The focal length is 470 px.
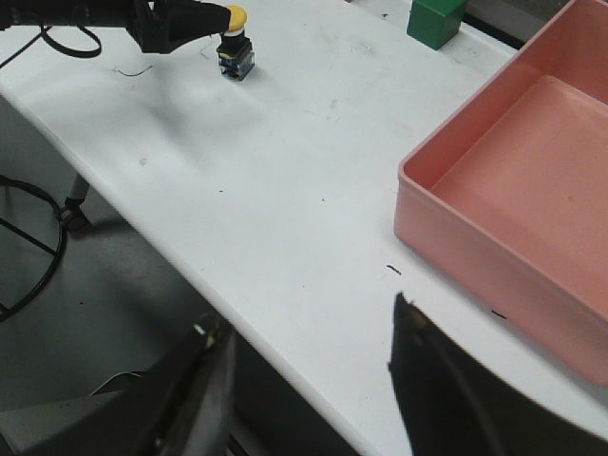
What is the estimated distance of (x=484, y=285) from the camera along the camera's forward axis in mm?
395

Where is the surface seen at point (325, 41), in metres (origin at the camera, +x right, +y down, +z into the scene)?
(0.031, -0.225, 0.603)

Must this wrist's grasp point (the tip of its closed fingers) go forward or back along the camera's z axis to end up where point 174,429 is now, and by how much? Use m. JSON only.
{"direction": "back", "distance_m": 0.048}

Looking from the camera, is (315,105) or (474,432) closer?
(474,432)

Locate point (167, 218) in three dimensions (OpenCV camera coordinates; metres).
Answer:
(-0.133, 0.002, 0.468)

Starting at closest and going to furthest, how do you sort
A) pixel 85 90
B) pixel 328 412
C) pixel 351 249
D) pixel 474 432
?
pixel 474 432
pixel 328 412
pixel 351 249
pixel 85 90

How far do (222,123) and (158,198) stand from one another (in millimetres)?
117

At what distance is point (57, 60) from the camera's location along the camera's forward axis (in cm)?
58.4

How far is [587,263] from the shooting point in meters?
0.434

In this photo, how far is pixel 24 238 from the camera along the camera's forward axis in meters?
1.293

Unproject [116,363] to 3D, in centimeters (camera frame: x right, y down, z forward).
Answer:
(-43.8, 34.7, 111.8)

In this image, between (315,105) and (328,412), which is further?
(315,105)

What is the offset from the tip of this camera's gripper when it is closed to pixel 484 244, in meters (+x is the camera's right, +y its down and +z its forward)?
(0.134, -0.011, 0.234)

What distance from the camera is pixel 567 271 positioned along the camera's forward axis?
431 mm

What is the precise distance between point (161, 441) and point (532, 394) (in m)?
0.394

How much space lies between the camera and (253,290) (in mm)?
429

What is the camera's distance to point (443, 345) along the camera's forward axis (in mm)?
91

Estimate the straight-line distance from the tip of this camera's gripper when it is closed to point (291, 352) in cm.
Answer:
29.6

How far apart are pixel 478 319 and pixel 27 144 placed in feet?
4.817

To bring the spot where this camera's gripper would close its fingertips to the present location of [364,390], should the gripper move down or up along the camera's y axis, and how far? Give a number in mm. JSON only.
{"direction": "down", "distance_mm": 110}

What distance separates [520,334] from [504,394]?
1.226ft

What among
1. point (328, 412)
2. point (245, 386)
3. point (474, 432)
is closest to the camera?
point (474, 432)

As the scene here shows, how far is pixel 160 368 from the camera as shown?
8.7 centimetres

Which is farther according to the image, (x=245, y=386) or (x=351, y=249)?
(x=245, y=386)

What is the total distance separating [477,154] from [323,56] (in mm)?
227

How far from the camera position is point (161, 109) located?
543 mm

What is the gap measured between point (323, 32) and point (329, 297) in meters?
0.363
